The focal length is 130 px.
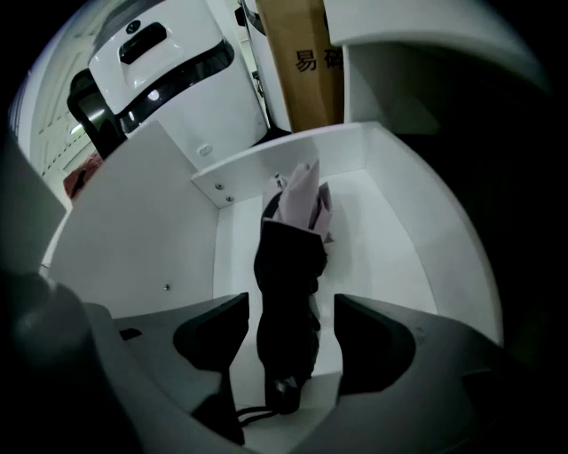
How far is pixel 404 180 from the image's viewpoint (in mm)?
131

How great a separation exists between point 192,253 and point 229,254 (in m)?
0.064

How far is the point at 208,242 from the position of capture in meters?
0.231

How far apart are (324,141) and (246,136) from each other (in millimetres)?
531

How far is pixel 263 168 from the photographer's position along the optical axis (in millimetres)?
211

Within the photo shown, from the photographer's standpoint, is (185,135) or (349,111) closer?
(349,111)

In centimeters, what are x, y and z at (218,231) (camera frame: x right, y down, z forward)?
(-13.5, 1.0, 25.9)

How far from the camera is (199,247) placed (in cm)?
20.7

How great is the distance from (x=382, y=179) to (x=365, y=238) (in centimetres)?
9.7

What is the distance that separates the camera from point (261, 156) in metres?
0.193

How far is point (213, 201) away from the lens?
26.1cm

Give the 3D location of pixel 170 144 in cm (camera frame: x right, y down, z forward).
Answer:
(-19.0, -13.8, 16.3)

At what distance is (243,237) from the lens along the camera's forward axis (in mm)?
234

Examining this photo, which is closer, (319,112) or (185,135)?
(319,112)

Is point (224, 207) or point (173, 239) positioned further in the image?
point (224, 207)

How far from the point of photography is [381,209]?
17.3cm

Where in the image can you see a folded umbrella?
[289, 284]

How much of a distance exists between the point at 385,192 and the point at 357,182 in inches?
2.00
